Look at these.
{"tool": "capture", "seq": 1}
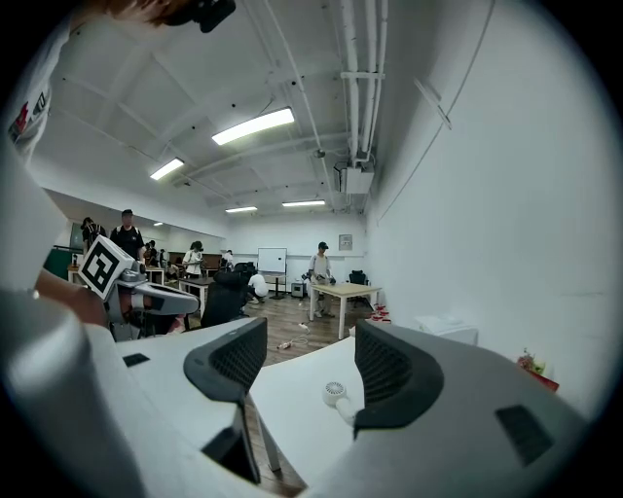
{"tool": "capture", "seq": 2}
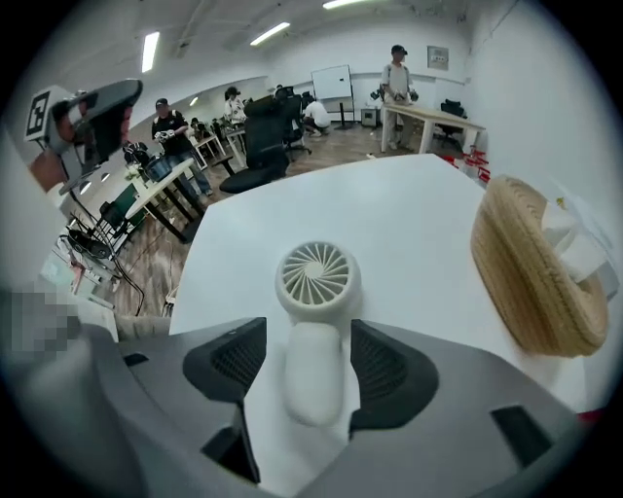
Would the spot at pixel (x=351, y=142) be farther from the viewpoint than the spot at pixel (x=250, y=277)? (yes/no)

yes

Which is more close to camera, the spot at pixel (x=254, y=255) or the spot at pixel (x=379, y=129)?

the spot at pixel (x=254, y=255)

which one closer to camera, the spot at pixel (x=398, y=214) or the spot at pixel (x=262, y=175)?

the spot at pixel (x=398, y=214)

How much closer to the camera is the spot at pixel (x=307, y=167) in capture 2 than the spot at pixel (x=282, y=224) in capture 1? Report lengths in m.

3.41 m

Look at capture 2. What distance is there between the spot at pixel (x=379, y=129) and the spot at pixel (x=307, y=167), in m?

3.05 m

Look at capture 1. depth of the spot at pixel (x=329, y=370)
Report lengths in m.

0.51 m

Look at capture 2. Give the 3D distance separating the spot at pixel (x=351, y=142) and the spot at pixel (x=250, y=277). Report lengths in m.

3.69 m

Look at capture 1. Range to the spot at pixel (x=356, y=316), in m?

3.20 m

